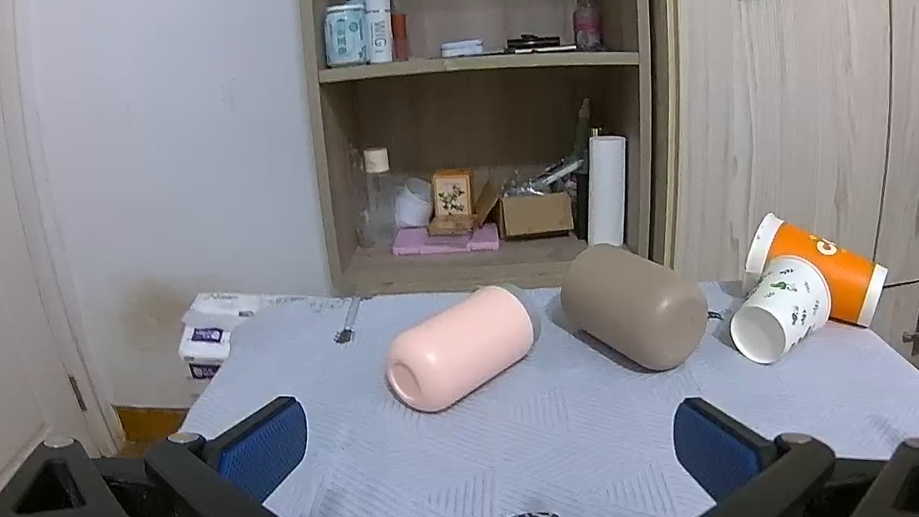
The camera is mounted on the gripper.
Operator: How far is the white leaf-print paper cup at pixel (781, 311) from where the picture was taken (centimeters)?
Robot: Somewhere near 40.7 cm.
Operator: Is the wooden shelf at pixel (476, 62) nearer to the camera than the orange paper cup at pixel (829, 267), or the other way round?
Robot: It's the orange paper cup.
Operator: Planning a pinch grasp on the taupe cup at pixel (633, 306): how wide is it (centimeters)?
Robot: Something like 7.7 cm.
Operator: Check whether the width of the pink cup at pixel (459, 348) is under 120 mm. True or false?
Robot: True.
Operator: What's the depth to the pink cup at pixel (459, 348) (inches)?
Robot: It's about 15.4 in away.
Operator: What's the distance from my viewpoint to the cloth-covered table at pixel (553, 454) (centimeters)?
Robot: About 34.7 cm.
